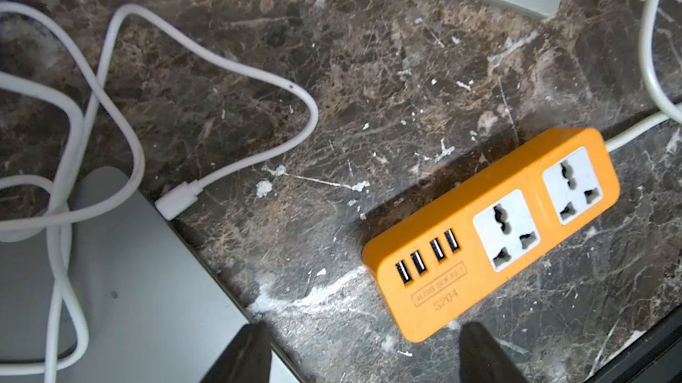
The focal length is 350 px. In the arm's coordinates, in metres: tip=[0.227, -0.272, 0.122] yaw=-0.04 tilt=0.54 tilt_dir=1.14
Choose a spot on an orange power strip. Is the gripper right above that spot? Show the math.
Orange power strip: pixel (494, 232)
Spot straight below the gripper: (316, 241)
Offset right in the picture: about 0.097 m
Offset up in the picture: about 0.006 m
Picture right, in the arm's axes = (cos(yaw), sin(yaw)) = (cos(-0.04), sin(-0.04)) = (0.999, -0.040)
Picture up, in the arm's axes = (-sin(yaw), cos(yaw)) = (0.040, 0.999)
Move = offset right * picture right + offset up * picture up = 0.097 * (0.999, -0.040) + 0.006 * (0.040, 0.999) = (0.097, 0.002) m
New position = tip + move = (0.227, -0.272) + (0.097, 0.002) = (0.324, -0.270) m
Length of the move = sqrt(0.097^2 + 0.002^2) = 0.097 m
Lined up (within 0.02 m)? 0.097 >= 0.02, so no
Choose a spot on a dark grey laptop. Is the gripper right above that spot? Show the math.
Dark grey laptop: pixel (106, 319)
Spot straight below the gripper: (316, 241)
Offset right in the picture: about -0.102 m
Offset up in the picture: about -0.027 m
Picture right, in the arm's axes = (cos(yaw), sin(yaw)) = (cos(-0.04), sin(-0.04)) = (0.999, -0.040)
Picture up, in the arm's axes = (-sin(yaw), cos(yaw)) = (0.040, 0.999)
Move = offset right * picture right + offset up * picture up = -0.102 * (0.999, -0.040) + (-0.027) * (0.040, 0.999) = (-0.103, -0.023) m
New position = tip + move = (0.227, -0.272) + (-0.103, -0.023) = (0.124, -0.295) m
Length of the move = sqrt((-0.103)^2 + (-0.023)^2) = 0.106 m
Lined up (within 0.02 m)? 0.106 >= 0.02, so no
